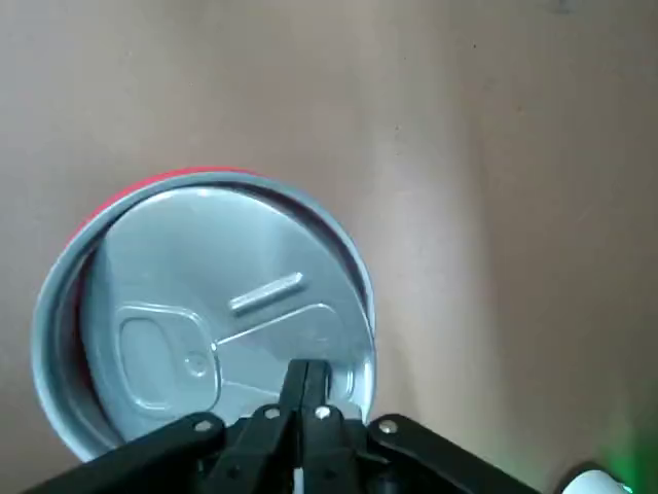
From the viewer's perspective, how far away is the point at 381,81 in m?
0.45

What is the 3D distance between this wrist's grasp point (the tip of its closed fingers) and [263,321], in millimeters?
43

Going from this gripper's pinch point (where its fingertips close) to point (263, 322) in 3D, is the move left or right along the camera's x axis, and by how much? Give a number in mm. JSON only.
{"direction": "left", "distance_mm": 23}

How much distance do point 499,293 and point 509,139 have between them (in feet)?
0.67

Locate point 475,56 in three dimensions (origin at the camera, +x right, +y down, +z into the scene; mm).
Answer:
(180, -245, 494)

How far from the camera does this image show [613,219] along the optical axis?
1.963ft

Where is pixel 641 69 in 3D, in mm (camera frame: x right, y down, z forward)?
(470, -278, 601)

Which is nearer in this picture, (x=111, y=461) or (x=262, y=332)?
(x=111, y=461)

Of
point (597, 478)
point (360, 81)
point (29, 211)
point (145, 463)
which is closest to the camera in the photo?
point (145, 463)

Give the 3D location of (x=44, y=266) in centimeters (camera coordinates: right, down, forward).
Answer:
(-25.2, 1.2, 34.8)

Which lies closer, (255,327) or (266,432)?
(266,432)

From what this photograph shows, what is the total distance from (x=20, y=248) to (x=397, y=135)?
388 millimetres

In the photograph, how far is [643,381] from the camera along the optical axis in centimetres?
64.6

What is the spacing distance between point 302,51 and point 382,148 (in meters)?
0.13

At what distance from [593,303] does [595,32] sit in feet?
1.28

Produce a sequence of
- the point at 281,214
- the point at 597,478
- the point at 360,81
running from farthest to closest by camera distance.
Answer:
the point at 597,478
the point at 360,81
the point at 281,214

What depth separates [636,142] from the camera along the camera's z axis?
60.7 centimetres

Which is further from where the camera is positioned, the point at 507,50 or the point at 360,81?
the point at 507,50

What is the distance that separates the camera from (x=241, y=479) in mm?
77

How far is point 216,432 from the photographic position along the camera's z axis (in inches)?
4.11

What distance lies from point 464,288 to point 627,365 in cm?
35.4

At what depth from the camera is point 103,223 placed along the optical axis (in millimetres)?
172

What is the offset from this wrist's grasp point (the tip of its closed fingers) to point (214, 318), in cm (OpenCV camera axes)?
(-4.7, -2.0, 3.2)

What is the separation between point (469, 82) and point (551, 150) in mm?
159

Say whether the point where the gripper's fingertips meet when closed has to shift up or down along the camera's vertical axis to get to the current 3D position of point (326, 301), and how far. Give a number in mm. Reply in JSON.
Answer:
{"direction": "up", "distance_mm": 28}

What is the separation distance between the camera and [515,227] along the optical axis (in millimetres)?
531

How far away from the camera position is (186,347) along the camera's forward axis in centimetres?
19.1
